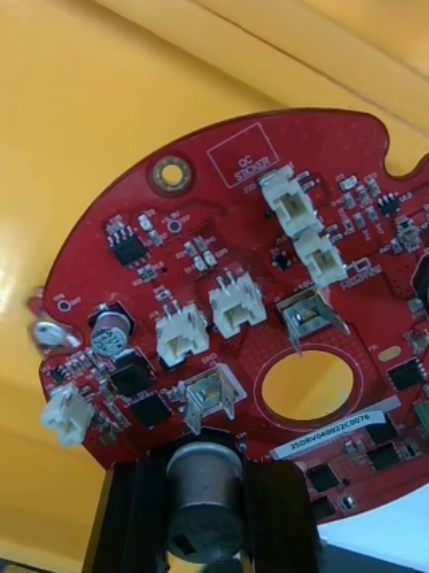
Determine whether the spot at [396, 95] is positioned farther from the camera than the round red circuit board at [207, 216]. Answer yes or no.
yes
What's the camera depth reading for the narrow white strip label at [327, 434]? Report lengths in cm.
about 12.4 cm
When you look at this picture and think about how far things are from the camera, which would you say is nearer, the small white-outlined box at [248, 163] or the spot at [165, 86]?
the small white-outlined box at [248, 163]
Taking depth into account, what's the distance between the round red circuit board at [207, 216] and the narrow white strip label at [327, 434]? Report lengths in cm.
about 5.9 cm
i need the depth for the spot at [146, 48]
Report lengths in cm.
about 22.7 cm
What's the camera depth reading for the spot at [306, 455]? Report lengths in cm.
about 12.7 cm
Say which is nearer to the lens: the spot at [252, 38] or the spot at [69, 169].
the spot at [252, 38]
